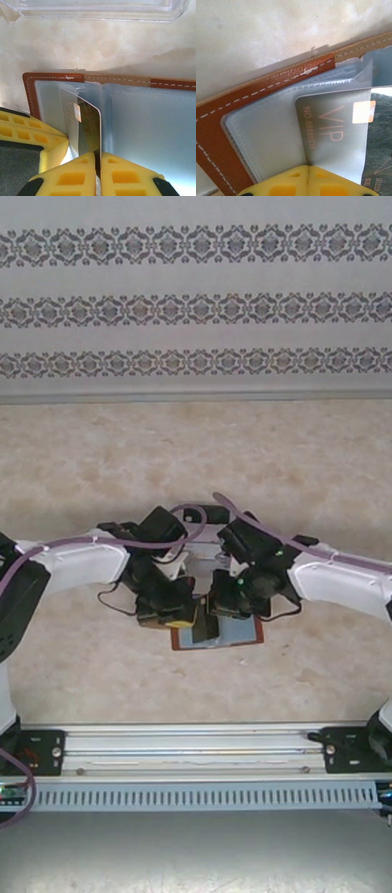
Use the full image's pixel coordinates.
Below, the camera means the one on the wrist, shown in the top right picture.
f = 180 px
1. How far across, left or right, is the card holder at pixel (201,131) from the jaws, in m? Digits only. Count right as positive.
-0.032
